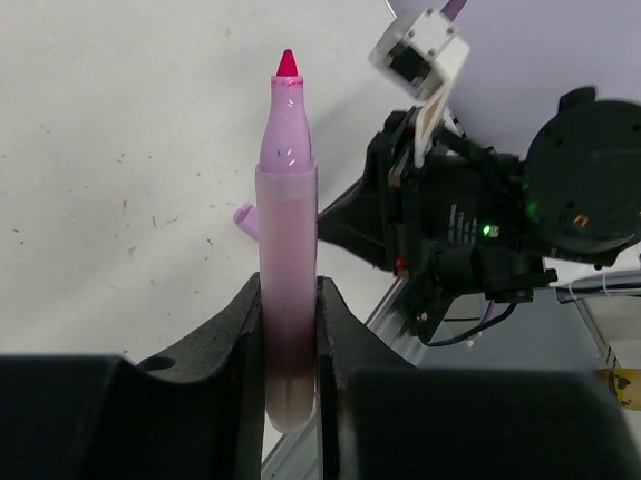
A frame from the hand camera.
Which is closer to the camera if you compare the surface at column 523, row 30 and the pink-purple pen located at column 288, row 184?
The pink-purple pen located at column 288, row 184.
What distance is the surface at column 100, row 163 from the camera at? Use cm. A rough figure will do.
34cm.
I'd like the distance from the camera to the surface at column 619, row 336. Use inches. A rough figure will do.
37in.
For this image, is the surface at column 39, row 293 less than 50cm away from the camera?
Yep.
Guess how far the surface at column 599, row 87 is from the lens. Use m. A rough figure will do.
0.61m.
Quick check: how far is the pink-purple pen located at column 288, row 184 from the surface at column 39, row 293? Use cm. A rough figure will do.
29cm.
